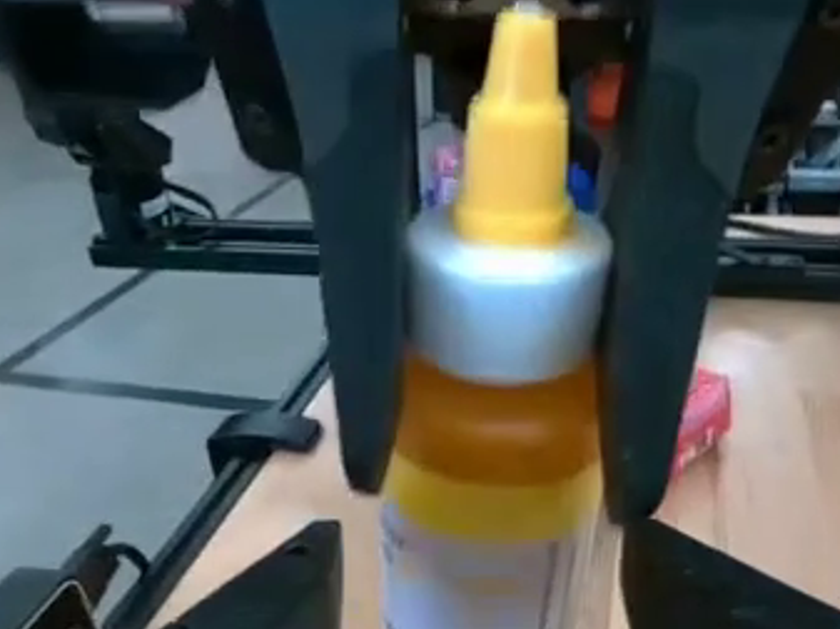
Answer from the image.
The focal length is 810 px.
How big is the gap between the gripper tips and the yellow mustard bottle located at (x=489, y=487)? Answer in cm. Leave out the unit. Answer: 1.0
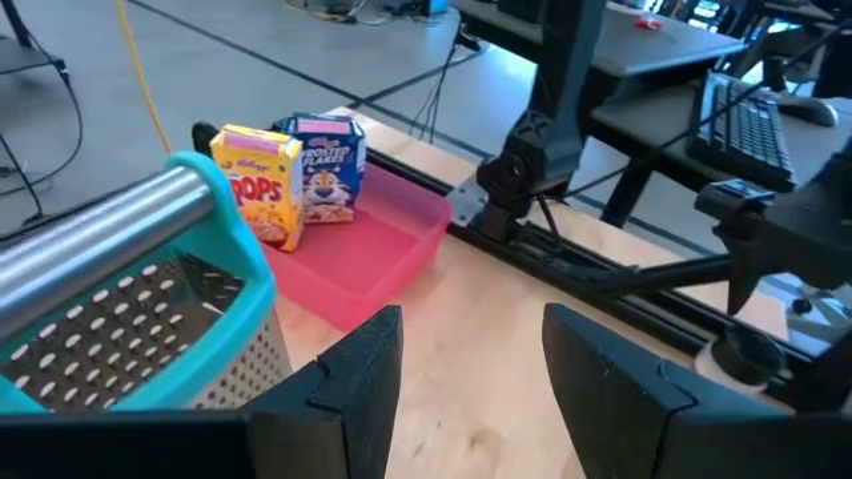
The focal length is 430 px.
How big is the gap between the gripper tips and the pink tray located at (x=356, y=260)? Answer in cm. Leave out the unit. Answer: 39.5
